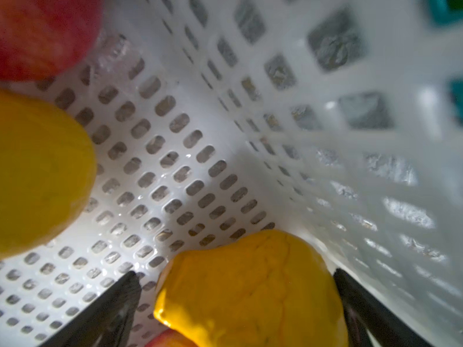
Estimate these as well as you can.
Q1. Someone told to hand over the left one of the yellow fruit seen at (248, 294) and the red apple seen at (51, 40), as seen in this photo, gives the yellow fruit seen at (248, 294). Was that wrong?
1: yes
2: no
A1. 1

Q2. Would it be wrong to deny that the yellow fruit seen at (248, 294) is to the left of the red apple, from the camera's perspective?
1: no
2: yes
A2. 1

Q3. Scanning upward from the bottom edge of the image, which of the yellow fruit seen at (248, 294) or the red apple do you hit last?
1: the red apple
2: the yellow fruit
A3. 1

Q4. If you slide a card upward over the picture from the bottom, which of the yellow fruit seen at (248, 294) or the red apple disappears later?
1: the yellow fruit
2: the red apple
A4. 2

